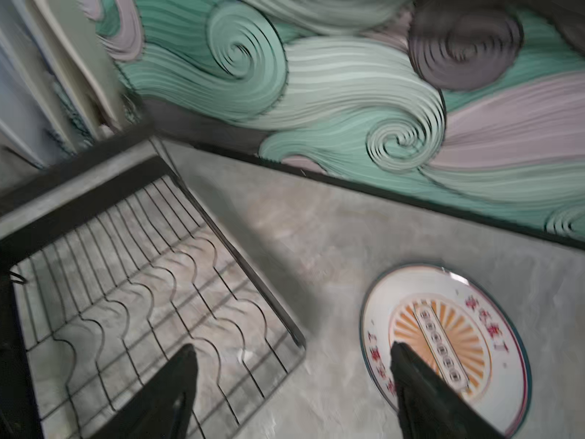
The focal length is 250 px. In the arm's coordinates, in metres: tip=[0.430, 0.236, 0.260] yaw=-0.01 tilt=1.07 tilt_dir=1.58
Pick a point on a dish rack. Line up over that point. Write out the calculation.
Dish rack: at (120, 290)
Where the gripper would land: (296, 385)
Offset right in the image: about -0.262 m
Offset up in the image: about 0.114 m
Image right, in the arm's axes = (cos(yaw), sin(yaw)) = (cos(-0.01), sin(-0.01)) = (1.000, -0.010)
Image up, in the arm's axes = (-sin(yaw), cos(yaw)) = (0.010, 1.000)
Move = offset right * image right + offset up * image up = -0.262 * (1.000, -0.010) + 0.114 * (0.010, 1.000) = (-0.261, 0.117) m
Target = tip + move = (0.430, 0.236) + (-0.261, 0.117) = (0.169, 0.353) m
Length of the move = sqrt((-0.261)^2 + 0.117^2) = 0.286 m
Lined up already (within 0.02 m)? 0.286 >= 0.02, so no
